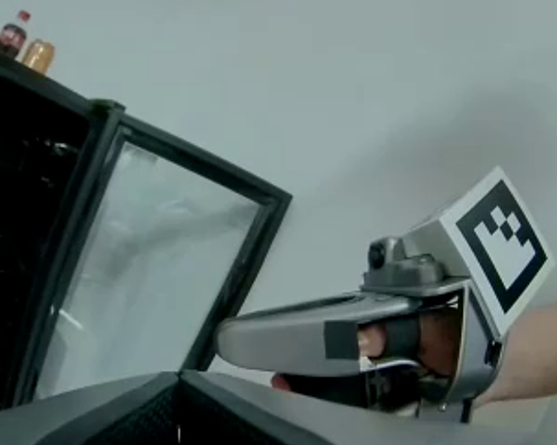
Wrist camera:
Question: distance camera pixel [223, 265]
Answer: 610 mm

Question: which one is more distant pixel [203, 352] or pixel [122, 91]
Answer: pixel [122, 91]

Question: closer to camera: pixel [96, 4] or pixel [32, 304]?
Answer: pixel [32, 304]

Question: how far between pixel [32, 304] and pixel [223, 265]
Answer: 427 mm

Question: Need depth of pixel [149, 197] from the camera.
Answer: 531 mm

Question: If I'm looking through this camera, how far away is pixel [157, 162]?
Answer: 506 mm

